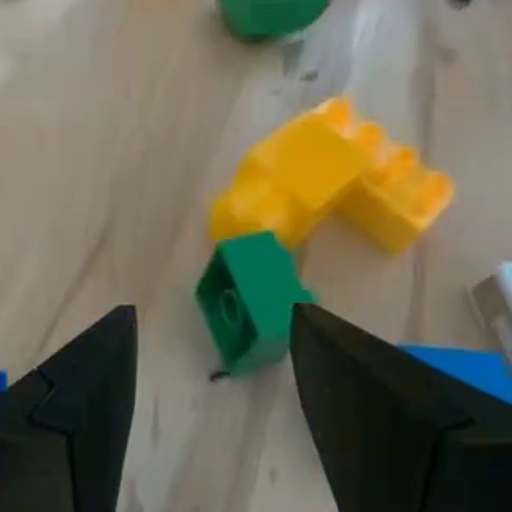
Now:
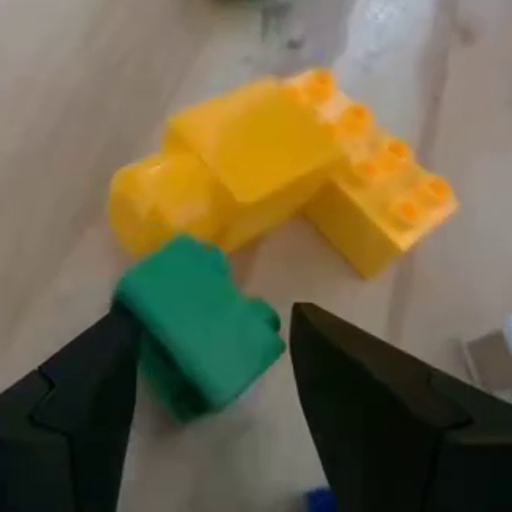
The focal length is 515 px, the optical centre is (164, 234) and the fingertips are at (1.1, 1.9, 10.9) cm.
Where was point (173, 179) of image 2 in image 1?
[257, 195]
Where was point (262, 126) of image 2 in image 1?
[310, 149]
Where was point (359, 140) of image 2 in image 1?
[375, 150]
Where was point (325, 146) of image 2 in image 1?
[356, 160]
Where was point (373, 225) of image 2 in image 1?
[396, 214]
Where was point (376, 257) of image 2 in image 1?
[401, 237]
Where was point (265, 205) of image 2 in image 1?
[320, 206]
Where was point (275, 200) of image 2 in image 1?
[326, 202]
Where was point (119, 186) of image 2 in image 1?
[218, 205]
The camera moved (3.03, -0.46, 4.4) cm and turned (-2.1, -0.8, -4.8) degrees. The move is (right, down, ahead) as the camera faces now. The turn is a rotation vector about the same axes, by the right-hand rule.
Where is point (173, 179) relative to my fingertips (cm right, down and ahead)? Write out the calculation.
Match in image 1: (257, 195)
Lens distortion: small
Without the rotation = (257, 195) rotated by (2.1, 0.8, 4.8) degrees = (268, 184)
Parallax in x = 268 - 173 = 95 px
Pixels from centre = 268 - 164 = 104 px
Depth = (focal length · move right - pixels from centre · move ahead) / parallax = (515 · 3.03 - 104 · 4.4) / 95 = (1560.45 - 457.6) / 95 = 1102.85 / 95 = 11.6 cm
Right of the camera = (x - centre x) · depth / focal length = (173 - 164) · 11.6 / 515 = 0.2 cm
Down from the camera = (y - centre y) · depth / focal length = (179 - 234) · 11.6 / 515 = -1.2 cm
Offset = (right, down, depth) - fingertips = (0.2, -1.2, 11.6) - (1.1, 1.9, 10.9) = (-0.9, -3.1, 0.7) cm
Would closing now pinch that exact spot? no
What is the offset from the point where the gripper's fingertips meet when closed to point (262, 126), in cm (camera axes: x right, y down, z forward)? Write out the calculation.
Match in image 1: (310, 149)
Lens distortion: small
Without the rotation = (310, 149) rotated by (2.1, 0.8, 4.8) degrees = (326, 142)
Parallax in x = 326 - 262 = 64 px
Pixels from centre = 326 - 164 = 162 px
Depth = (focal length · move right - pixels from centre · move ahead) / parallax = (515 · 3.03 - 162 · 4.4) / 64 = (1560.45 - 712.8) / 64 = 847.65 / 64 = 13.2 cm
Right of the camera = (x - centre x) · depth / focal length = (262 - 164) · 13.2 / 515 = 2.5 cm
Down from the camera = (y - centre y) · depth / focal length = (126 - 234) · 13.2 / 515 = -2.8 cm
Offset = (right, down, depth) - fingertips = (2.5, -2.8, 13.2) - (1.1, 1.9, 10.9) = (1.4, -4.7, 2.3) cm
Would closing now pinch that exact spot? no
